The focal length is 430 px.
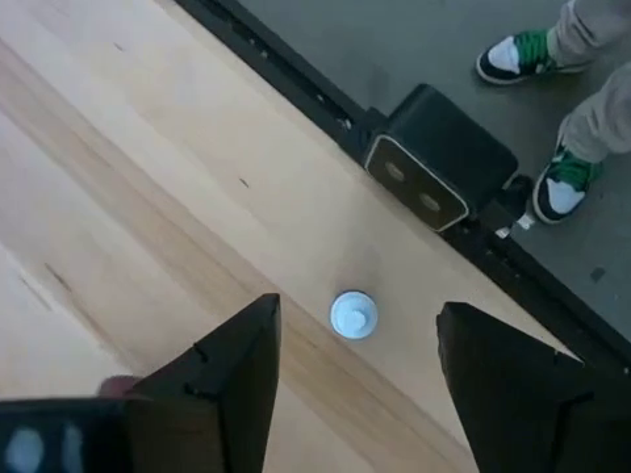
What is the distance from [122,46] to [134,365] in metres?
0.152

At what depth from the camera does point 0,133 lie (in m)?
0.205

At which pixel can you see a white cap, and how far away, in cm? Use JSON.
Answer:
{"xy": [351, 315], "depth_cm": 19.0}

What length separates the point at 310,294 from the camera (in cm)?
19.3

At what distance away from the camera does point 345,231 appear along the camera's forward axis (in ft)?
0.640

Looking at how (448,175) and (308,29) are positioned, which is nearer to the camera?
(448,175)

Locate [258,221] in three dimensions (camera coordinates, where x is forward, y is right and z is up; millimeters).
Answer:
(197, -26, 7)

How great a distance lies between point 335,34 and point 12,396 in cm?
60.6

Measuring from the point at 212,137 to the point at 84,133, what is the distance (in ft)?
0.201

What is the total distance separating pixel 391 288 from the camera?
0.629ft

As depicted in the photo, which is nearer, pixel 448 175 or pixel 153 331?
pixel 448 175

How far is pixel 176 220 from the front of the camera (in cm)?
19.8

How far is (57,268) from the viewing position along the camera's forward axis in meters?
0.198

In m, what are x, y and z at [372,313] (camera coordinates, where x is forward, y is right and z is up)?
(0.190, 0.026, -0.035)

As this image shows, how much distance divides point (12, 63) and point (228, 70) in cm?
10.6

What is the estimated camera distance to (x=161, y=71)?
0.206m

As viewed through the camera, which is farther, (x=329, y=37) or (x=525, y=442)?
(x=329, y=37)

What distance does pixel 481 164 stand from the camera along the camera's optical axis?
141 millimetres
